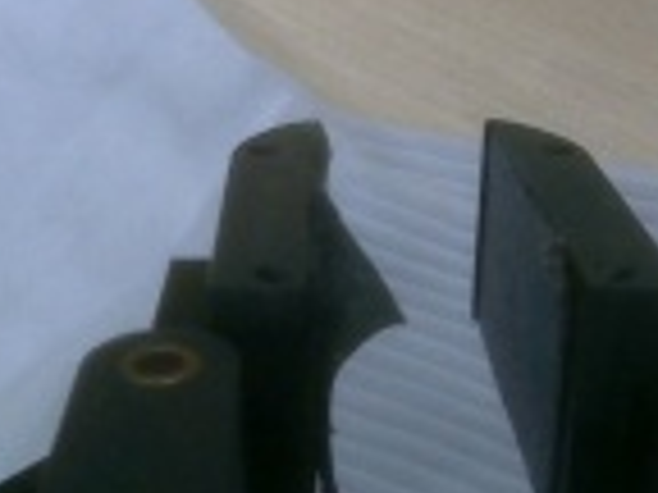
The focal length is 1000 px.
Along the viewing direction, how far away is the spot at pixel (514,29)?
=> The spot at pixel (514,29) sits about 0.161m away.
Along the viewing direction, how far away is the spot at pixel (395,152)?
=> The spot at pixel (395,152) sits about 0.160m away.
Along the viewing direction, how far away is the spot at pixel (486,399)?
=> The spot at pixel (486,399) sits about 0.152m away.
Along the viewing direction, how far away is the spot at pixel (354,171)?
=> The spot at pixel (354,171) sits about 0.161m away.
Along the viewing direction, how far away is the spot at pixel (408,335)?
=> The spot at pixel (408,335) sits about 0.155m away.
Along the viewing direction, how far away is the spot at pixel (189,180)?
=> The spot at pixel (189,180) sits about 0.164m away.
